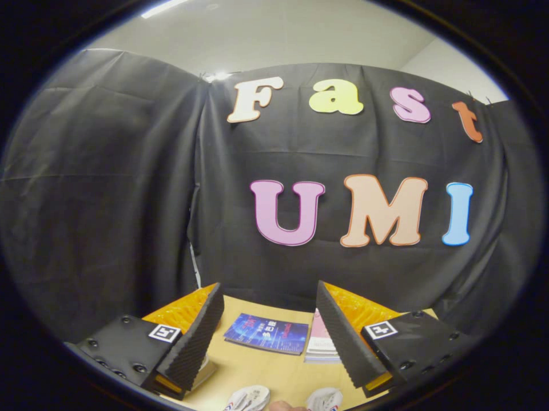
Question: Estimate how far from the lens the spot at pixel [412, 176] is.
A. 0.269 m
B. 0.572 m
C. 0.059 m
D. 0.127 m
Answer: B. 0.572 m

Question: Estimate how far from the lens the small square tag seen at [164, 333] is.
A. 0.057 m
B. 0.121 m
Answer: A. 0.057 m

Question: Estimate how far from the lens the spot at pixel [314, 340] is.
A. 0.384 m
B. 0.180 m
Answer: A. 0.384 m

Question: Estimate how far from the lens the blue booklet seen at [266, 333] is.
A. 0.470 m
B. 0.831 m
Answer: A. 0.470 m

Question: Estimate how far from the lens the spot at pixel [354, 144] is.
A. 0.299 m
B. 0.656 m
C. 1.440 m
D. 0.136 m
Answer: B. 0.656 m

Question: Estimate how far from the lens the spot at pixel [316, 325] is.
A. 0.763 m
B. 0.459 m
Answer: B. 0.459 m

